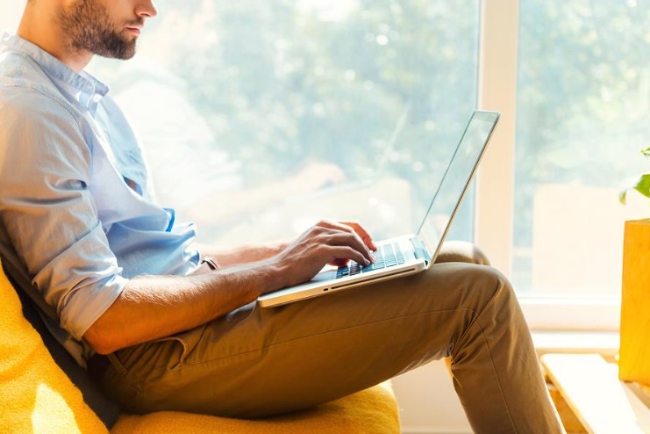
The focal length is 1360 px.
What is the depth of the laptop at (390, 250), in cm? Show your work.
Edge pixels: (272, 307), (497, 112)
Physical size ≈ 42.0 cm
Size in the image = √((497 − 272)² + (307 − 112)²) = 298 px
Depth = focal length × physical size ÷ size in the image = 1360 × 42.0 ÷ 298 = 191.7 cm
